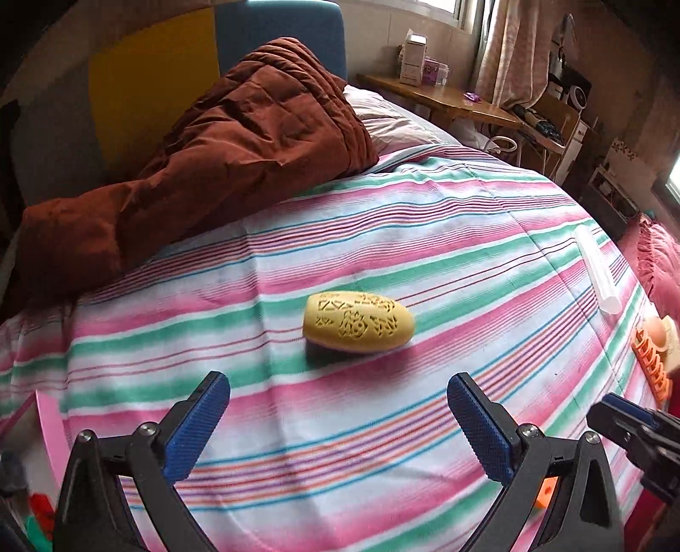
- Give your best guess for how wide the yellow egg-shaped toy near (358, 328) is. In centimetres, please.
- The width across the yellow egg-shaped toy near (358, 328) works out to 4.1 centimetres.
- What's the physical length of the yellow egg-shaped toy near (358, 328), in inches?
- End to end, the yellow egg-shaped toy near (358, 328) spans about 2.9 inches.
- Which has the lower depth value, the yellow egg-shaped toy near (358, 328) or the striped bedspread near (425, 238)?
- For the yellow egg-shaped toy near (358, 328) versus the striped bedspread near (425, 238), closer to the camera is the yellow egg-shaped toy.
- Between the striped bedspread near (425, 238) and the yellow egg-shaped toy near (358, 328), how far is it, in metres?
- The direct distance between the yellow egg-shaped toy near (358, 328) and the striped bedspread near (425, 238) works out to 0.136 metres.
